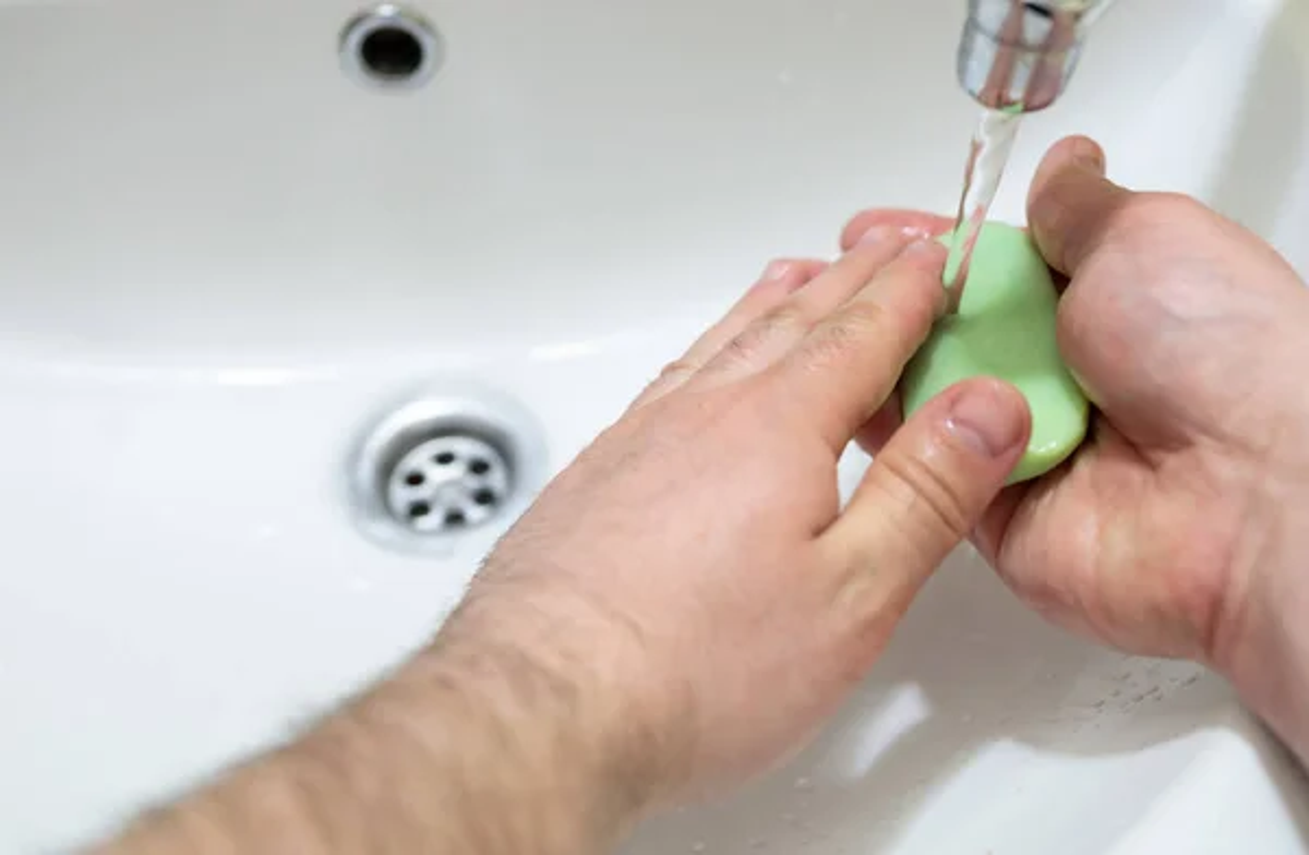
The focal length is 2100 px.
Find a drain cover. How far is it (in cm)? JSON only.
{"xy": [446, 470], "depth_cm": 73.3}
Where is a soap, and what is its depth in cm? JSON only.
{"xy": [1006, 347], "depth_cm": 61.3}
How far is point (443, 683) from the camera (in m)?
0.53
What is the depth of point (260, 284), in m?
0.72
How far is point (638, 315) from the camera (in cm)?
74.5
